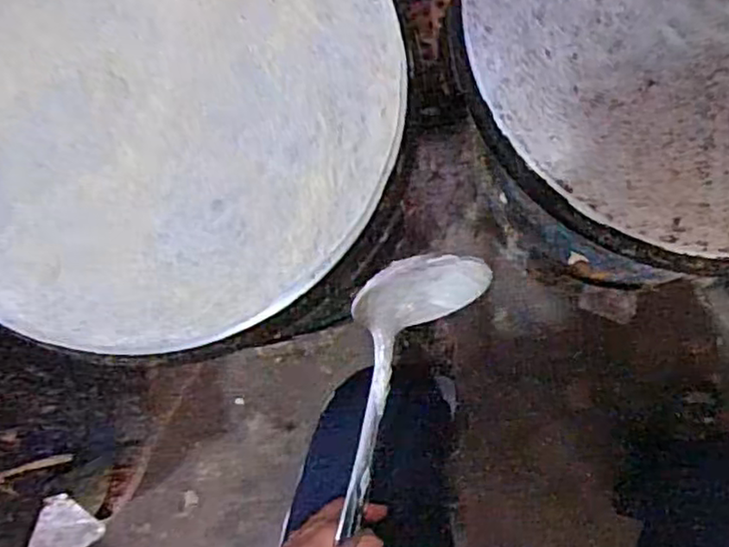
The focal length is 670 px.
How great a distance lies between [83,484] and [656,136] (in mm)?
750

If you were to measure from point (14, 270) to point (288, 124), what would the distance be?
228 mm

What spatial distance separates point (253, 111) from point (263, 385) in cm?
77.3

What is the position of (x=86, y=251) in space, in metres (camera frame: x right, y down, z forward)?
(-0.195, -0.016, 0.520)

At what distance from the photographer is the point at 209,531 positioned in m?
1.25

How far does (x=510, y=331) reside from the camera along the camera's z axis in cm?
111.1

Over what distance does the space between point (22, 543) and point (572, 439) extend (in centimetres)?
77.1

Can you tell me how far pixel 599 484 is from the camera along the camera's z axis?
1.05 metres

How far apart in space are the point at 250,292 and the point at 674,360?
0.83 meters

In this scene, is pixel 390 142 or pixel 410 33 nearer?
pixel 390 142

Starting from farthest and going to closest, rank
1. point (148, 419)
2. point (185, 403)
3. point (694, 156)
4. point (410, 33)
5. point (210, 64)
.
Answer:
point (185, 403) > point (410, 33) > point (148, 419) > point (210, 64) > point (694, 156)

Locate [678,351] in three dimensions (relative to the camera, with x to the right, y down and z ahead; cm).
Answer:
(53.2, 13.2, 106.2)

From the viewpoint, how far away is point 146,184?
0.52 m

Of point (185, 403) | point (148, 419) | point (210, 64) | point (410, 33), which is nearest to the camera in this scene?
point (210, 64)

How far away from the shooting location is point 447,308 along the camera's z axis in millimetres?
483

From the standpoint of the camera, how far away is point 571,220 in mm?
483

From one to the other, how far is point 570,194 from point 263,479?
91.4 cm

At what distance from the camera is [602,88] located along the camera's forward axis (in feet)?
1.55

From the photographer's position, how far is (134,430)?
0.95 metres

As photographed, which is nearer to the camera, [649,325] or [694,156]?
[694,156]

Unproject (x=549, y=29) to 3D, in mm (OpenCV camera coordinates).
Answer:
(140, -182, 488)

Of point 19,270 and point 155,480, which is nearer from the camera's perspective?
point 19,270

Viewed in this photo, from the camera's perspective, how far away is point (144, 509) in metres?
1.22
